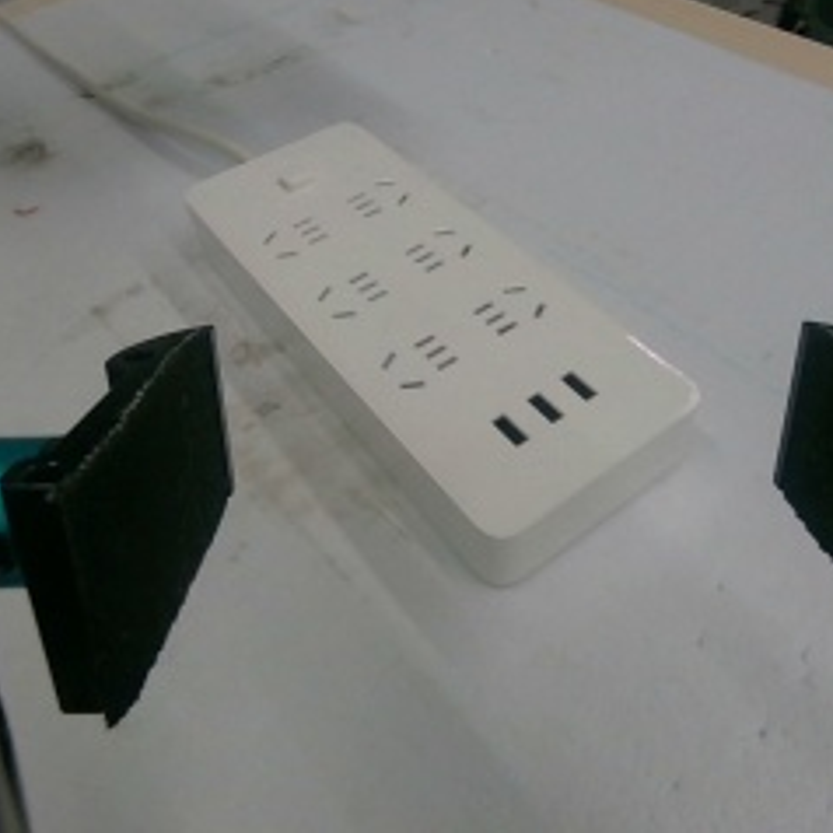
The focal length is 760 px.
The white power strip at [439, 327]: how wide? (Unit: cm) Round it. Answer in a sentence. The width across the white power strip at [439, 327] works out to 9 cm.
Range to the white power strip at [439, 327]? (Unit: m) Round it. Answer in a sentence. The camera sees the white power strip at [439, 327] at a depth of 0.26 m.
